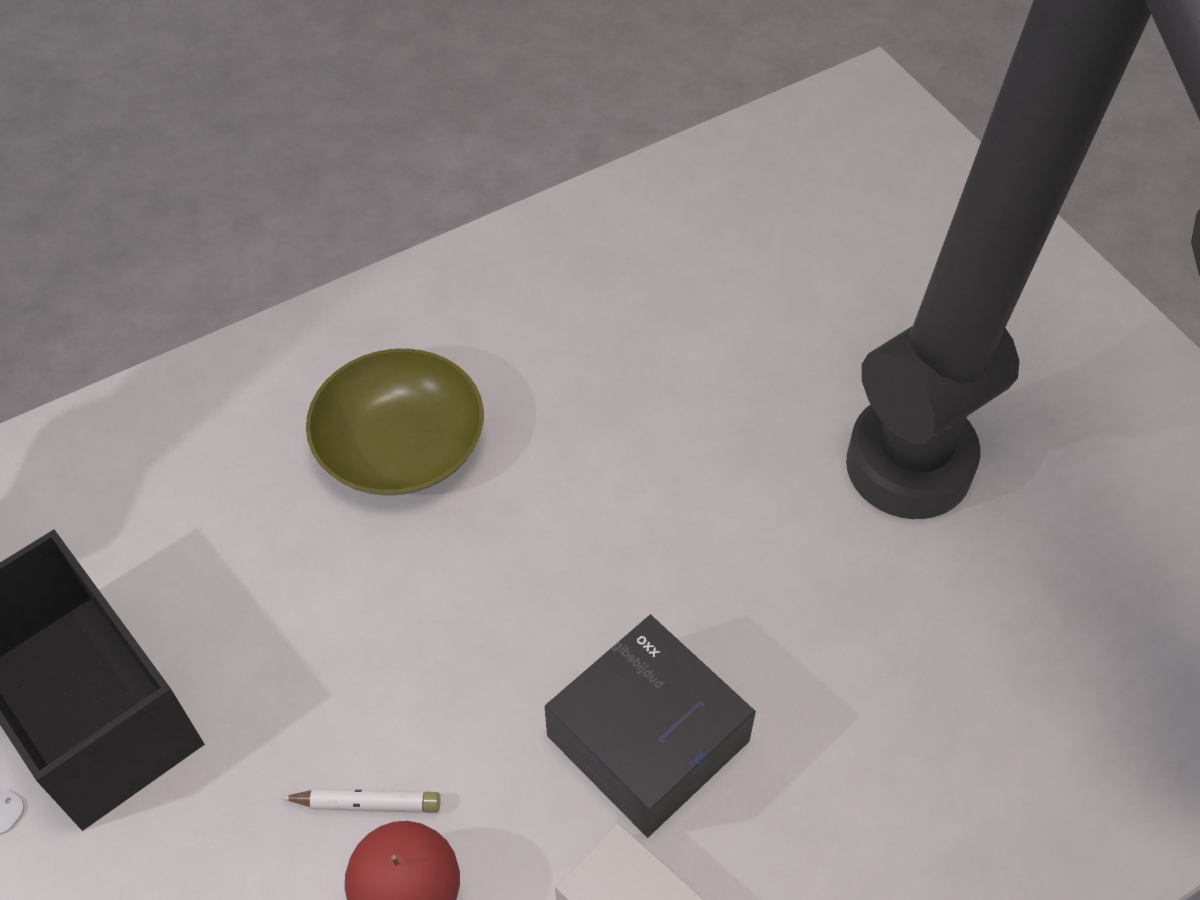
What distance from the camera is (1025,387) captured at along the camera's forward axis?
1.047 meters

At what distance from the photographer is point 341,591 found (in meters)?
0.954

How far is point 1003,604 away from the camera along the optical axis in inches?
37.25

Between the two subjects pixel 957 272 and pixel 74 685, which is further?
pixel 74 685

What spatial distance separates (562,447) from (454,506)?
9.0 centimetres

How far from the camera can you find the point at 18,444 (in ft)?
3.354

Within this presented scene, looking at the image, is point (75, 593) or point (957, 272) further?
point (75, 593)

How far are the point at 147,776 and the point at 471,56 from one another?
185.1cm

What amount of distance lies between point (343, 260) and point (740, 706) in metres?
1.524

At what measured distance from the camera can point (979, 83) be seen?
2446 millimetres

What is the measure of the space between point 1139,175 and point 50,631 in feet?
6.401

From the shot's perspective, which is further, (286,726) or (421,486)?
(421,486)

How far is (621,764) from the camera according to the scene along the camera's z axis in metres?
0.833

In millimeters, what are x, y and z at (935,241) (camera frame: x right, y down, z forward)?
(268, -167, 1129)

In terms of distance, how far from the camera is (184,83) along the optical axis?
2454mm

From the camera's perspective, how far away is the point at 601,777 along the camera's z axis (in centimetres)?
85.4

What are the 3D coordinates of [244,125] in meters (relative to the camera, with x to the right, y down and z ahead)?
(-0.602, -0.550, 2.395)
